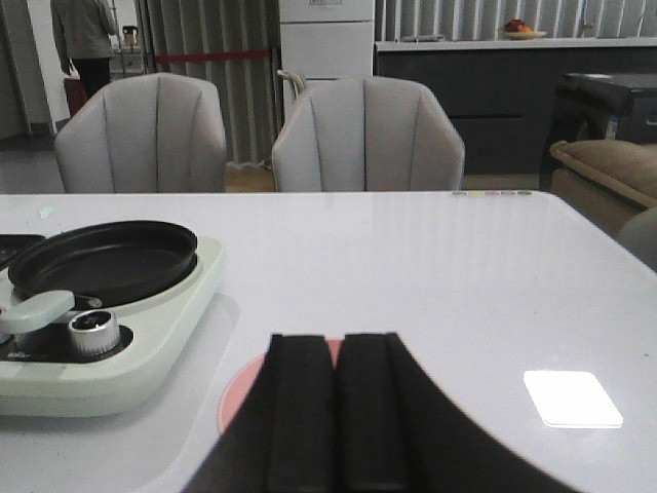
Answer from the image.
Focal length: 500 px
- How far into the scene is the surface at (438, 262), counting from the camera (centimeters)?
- 64.0 cm
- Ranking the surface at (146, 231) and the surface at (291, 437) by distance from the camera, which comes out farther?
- The surface at (146, 231)
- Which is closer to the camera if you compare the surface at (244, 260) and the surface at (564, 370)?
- The surface at (564, 370)
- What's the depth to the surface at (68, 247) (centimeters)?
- 52.6 cm
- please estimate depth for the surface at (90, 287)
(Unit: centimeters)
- 46.0 cm
